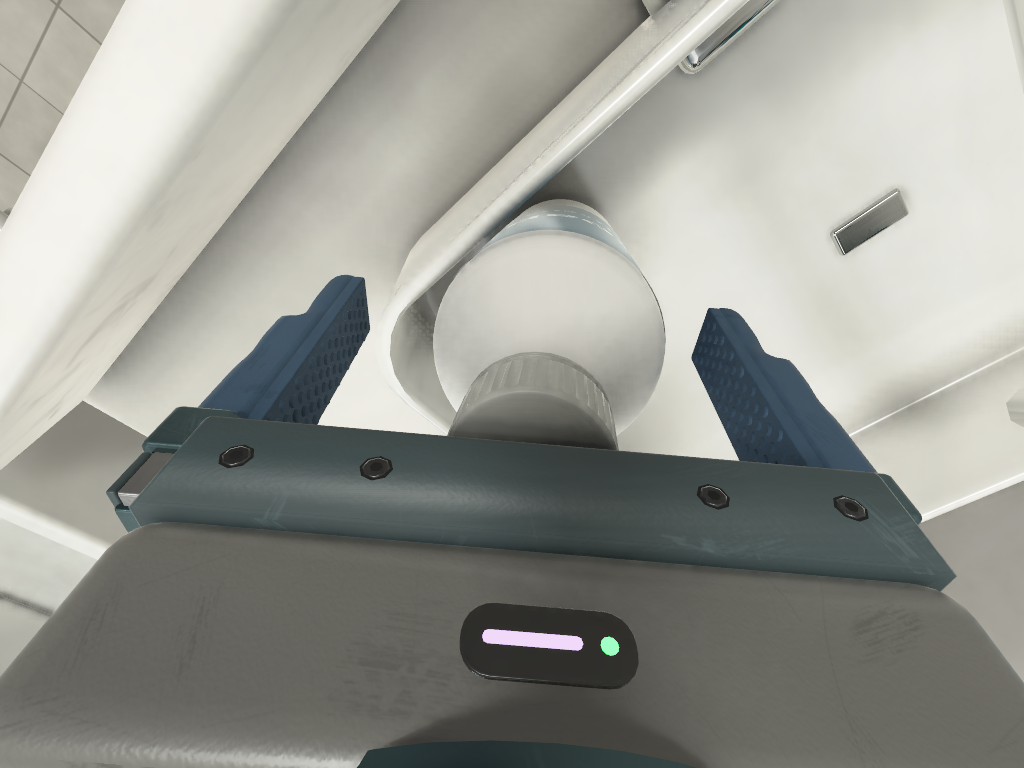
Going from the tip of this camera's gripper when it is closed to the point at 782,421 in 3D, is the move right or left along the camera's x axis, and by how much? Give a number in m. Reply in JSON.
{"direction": "right", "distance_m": 0.054}

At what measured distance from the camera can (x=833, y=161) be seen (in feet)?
0.879

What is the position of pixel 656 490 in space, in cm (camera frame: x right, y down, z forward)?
(2.2, 1.6, 7.2)

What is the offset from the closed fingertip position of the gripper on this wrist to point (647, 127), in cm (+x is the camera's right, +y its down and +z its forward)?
(6.5, -11.4, 9.5)

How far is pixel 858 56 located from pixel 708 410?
224 mm

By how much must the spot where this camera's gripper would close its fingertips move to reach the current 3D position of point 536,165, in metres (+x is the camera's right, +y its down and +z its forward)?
(0.002, -0.065, 0.031)

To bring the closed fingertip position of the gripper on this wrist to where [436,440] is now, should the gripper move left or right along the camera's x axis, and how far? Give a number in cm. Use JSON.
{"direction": "left", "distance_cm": 1.9}

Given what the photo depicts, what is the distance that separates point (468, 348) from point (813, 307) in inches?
11.37

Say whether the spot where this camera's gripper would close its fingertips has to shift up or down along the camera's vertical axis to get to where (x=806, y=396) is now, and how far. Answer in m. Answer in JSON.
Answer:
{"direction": "down", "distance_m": 0.025}

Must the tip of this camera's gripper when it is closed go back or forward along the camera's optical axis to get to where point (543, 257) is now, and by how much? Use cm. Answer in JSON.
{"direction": "back", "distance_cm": 3.4}

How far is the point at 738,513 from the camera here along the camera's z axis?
0.070 metres

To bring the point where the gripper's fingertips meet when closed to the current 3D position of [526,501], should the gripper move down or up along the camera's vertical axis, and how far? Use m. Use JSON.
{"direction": "down", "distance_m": 0.039}

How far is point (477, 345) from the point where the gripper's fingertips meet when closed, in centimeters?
4.5

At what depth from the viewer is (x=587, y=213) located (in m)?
0.212

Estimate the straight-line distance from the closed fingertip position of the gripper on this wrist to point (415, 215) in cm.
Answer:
16.2

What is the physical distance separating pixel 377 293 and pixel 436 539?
276mm

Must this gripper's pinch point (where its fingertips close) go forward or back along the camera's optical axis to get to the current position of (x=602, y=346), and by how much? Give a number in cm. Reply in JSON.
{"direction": "back", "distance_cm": 4.4}

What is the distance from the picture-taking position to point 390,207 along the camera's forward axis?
0.285m

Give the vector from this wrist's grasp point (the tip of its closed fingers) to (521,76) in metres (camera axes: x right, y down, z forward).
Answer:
(-0.002, -0.136, 0.087)

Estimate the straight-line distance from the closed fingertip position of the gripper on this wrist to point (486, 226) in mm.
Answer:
64
